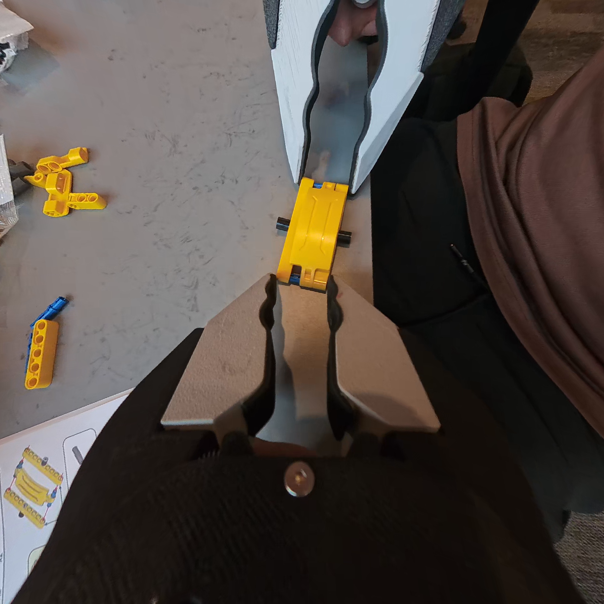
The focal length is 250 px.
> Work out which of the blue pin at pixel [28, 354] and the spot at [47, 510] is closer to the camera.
the spot at [47, 510]
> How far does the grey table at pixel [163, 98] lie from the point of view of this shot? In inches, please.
7.7in
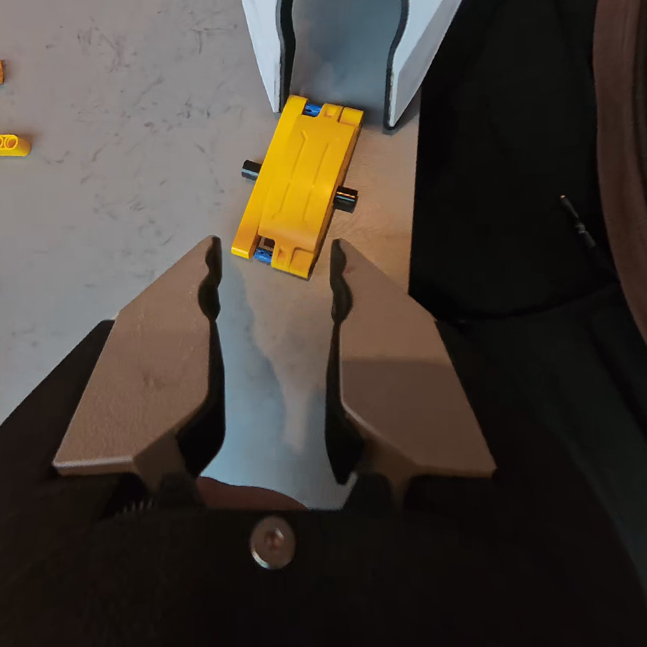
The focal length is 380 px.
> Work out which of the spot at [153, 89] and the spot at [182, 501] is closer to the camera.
the spot at [182, 501]
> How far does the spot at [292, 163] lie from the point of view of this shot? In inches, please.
5.6in
